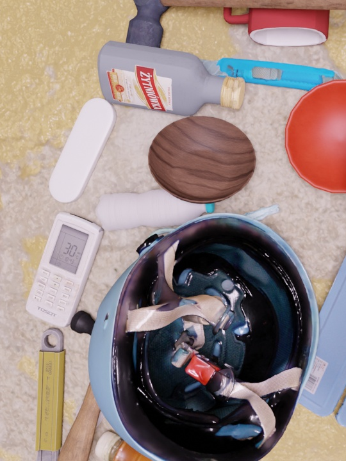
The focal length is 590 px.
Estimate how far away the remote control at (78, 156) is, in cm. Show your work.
Edges: (105, 99), (57, 201)
Physical size across the view ≈ 13.7 cm
Apparent size = √((105 - 57)² + (201 - 99)²) = 113 px
Distance from the camera = focal length × physical size / apparent size = 590 × 13.7 / 113 = 71.5 cm
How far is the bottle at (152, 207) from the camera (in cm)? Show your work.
Edges: (95, 212), (206, 205)
Physical size across the view ≈ 13.0 cm
Apparent size = √((206 - 95)² + (212 - 205)²) = 111 px
Distance from the camera = focal length × physical size / apparent size = 590 × 13.0 / 111 = 69.1 cm
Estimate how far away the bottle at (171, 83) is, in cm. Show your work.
Edges: (97, 69), (244, 95)
Physical size across the view ≈ 16.8 cm
Apparent size = √((244 - 97)² + (95 - 69)²) = 149 px
Distance from the camera = focal length × physical size / apparent size = 590 × 16.8 / 149 = 66.5 cm
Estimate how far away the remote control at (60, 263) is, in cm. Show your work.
Edges: (81, 217), (45, 321)
Physical size across the view ≈ 13.6 cm
Apparent size = √((81 - 45)² + (321 - 217)²) = 110 px
Distance from the camera = focal length × physical size / apparent size = 590 × 13.6 / 110 = 72.9 cm
